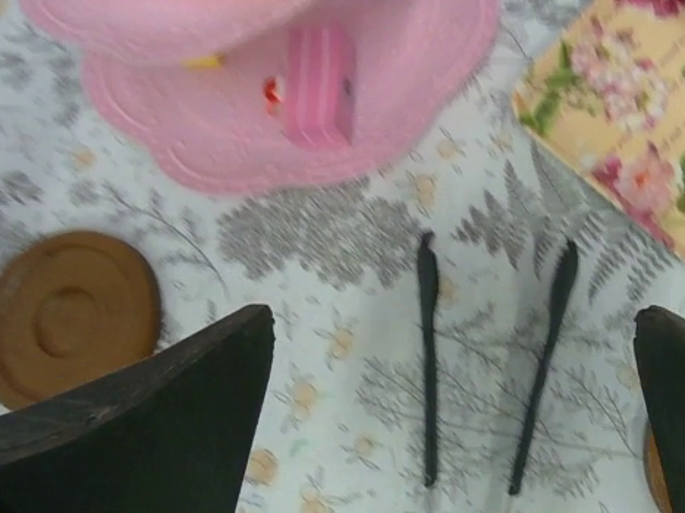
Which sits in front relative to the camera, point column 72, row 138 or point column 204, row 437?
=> Point column 204, row 437
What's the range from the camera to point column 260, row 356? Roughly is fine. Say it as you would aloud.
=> Fifteen centimetres
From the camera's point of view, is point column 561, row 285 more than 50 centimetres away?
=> No
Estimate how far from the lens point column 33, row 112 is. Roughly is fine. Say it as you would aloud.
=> Forty-five centimetres
